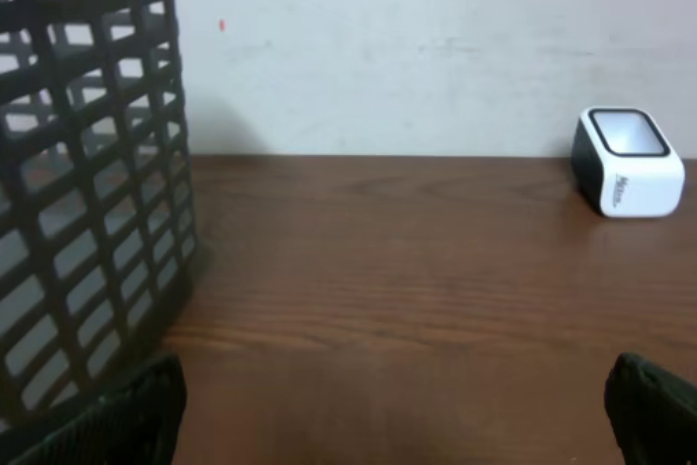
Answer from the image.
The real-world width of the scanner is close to 11.5 centimetres.
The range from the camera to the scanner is 44.8 centimetres.
